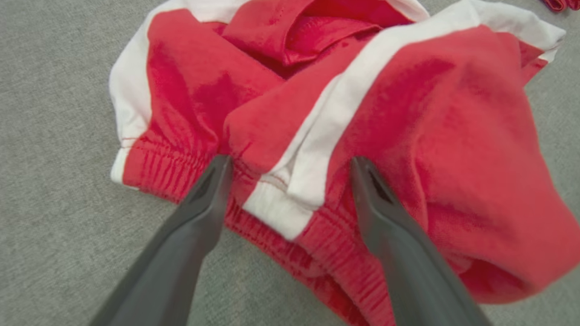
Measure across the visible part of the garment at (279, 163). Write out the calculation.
Physical span ≈ 15.5 cm
Endpoints: (114, 180), (536, 139)
Apparent span = √((536 − 114)² + (180 − 139)²) = 424 px
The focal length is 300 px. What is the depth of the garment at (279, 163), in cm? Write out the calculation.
Depth = focal length × physical span / apparent span = 300 × 15.5 / 424 = 11.0 cm
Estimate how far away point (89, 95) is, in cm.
14.6
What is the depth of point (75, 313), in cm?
10.8
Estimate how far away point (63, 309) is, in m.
0.11
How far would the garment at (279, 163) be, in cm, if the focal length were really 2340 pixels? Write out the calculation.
Depth = focal length × physical span / apparent span = 2340 × 15.5 / 424 = 85.5 cm
